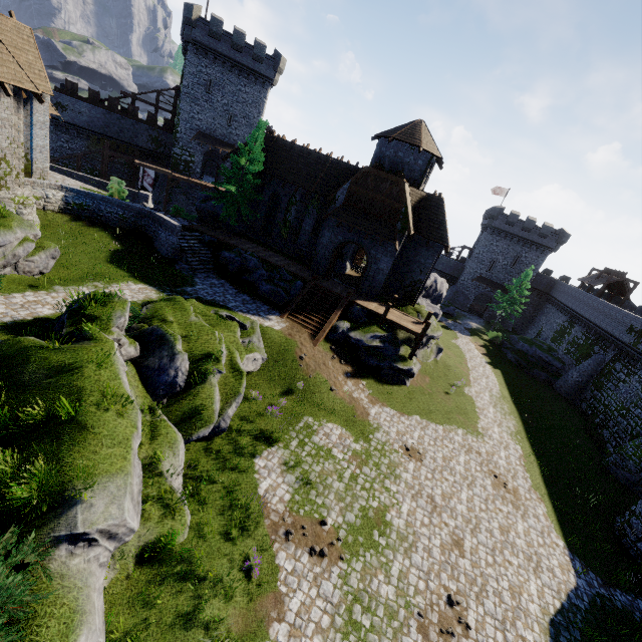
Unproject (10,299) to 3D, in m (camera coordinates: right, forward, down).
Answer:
(-12.75, 13.18, -0.89)

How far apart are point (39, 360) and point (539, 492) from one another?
24.1 metres

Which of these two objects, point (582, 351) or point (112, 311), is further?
point (582, 351)

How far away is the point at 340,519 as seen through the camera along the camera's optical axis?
12438mm

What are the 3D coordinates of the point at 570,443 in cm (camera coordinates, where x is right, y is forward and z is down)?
(1940, 2498, 956)

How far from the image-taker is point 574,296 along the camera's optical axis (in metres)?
44.5

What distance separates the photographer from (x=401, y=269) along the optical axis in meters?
27.6

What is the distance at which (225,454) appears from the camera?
43.2 ft

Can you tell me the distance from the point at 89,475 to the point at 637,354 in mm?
39438

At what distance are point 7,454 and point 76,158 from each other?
41581mm

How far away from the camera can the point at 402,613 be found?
404 inches

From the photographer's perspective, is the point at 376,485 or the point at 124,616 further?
the point at 376,485

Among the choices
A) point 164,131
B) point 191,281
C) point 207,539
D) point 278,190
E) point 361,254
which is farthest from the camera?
point 164,131

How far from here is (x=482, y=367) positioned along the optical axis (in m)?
33.2

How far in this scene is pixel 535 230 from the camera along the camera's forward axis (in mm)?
49906

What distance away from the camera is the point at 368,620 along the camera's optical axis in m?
9.78

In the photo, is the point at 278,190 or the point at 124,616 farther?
the point at 278,190

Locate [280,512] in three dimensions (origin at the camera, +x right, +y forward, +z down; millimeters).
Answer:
(-1498, 11836, 7046)

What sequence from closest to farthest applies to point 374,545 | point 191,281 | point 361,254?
1. point 374,545
2. point 191,281
3. point 361,254

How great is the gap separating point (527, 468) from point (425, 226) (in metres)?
18.4

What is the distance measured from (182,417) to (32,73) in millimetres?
24052

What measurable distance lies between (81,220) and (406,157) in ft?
81.8

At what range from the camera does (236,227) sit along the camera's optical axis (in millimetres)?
28812
